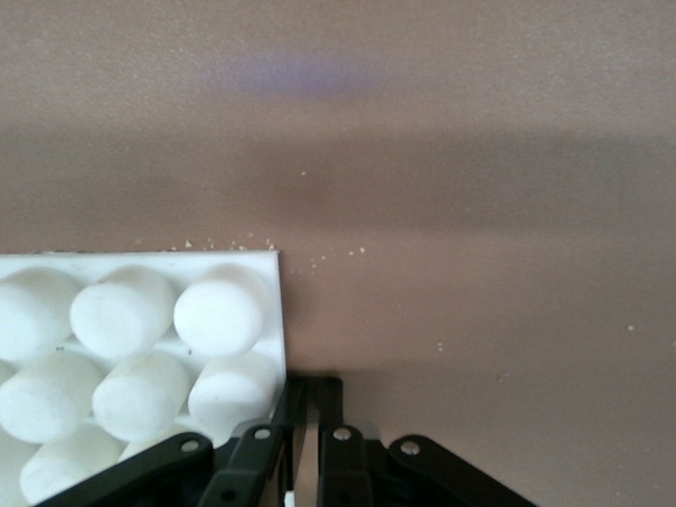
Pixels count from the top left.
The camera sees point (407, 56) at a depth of 11.9 centimeters.
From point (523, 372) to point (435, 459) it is 6.6 centimeters.
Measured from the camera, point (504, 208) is 13.3 centimeters away.
